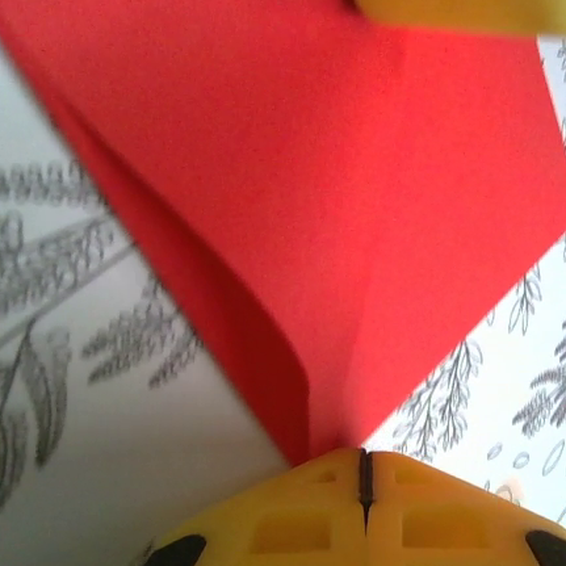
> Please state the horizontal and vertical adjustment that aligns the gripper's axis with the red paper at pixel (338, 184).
0.005m to the left / 0.050m up.
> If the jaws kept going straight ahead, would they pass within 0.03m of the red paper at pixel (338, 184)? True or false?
False.
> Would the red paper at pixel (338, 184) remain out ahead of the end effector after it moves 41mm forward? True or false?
False.
